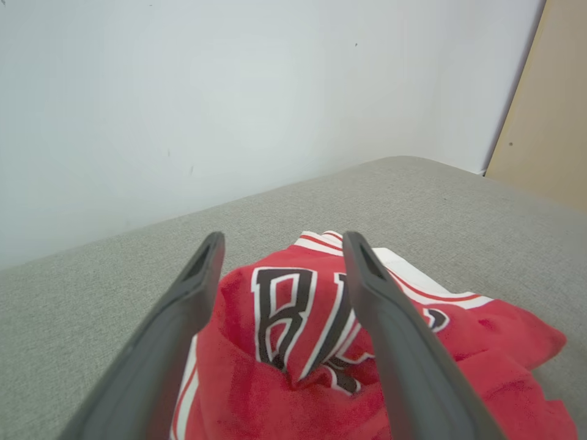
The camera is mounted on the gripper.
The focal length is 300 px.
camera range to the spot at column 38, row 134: 342 millimetres
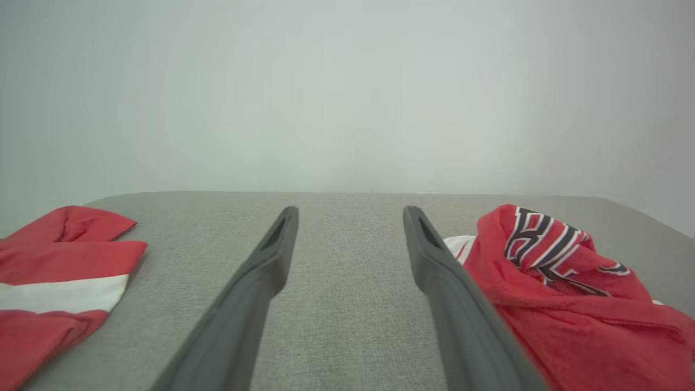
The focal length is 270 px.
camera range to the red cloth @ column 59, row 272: 200 millimetres
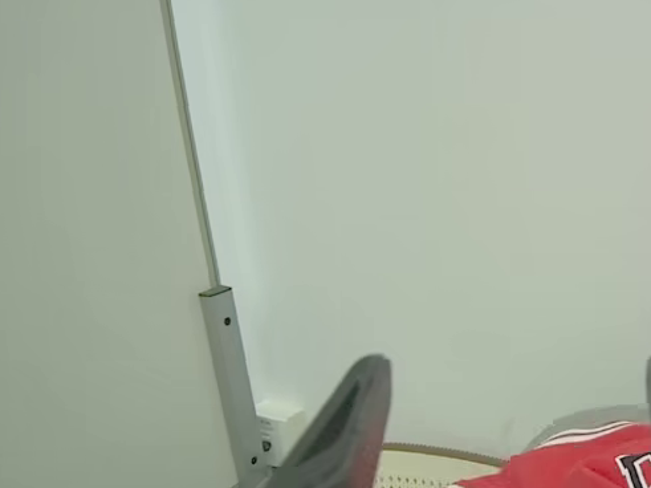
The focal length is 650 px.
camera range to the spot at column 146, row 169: 822 millimetres
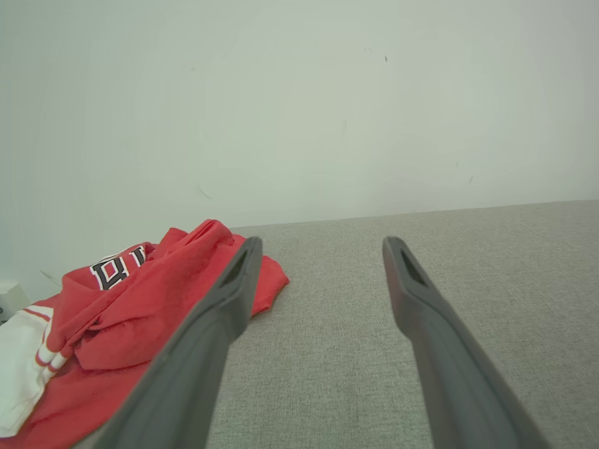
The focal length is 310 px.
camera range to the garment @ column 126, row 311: 212 millimetres
